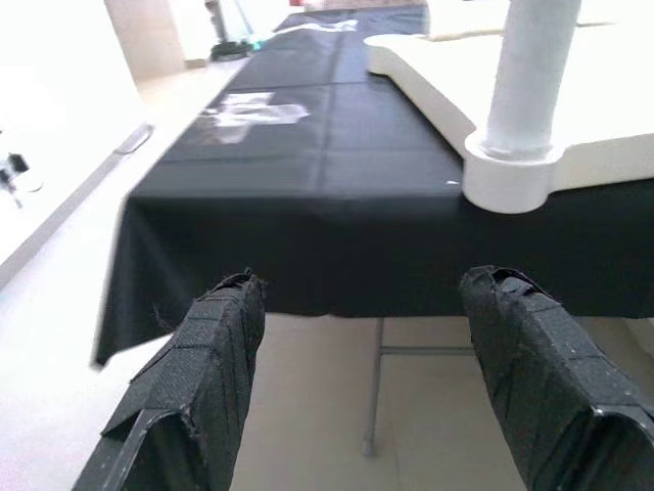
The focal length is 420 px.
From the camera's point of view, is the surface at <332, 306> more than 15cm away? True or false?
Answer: True
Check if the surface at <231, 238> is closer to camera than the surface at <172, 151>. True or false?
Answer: True
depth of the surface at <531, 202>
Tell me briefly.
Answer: 23.7cm, roughly.
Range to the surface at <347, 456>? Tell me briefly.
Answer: Roughly 78.3cm from the viewpoint.
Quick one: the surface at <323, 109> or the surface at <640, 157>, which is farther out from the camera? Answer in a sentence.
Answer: The surface at <323, 109> lies farther out.
